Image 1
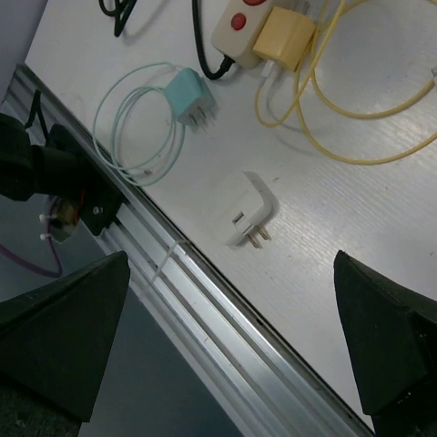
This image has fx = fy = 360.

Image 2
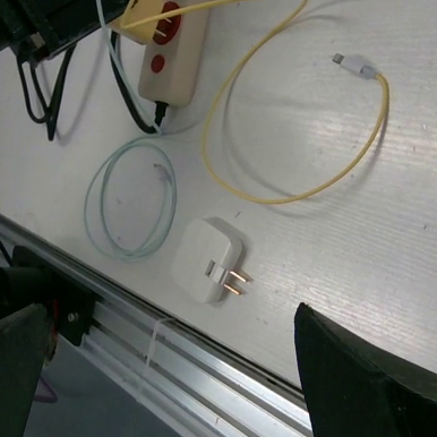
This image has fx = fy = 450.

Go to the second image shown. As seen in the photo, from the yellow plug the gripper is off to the right.
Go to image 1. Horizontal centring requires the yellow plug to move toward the left.
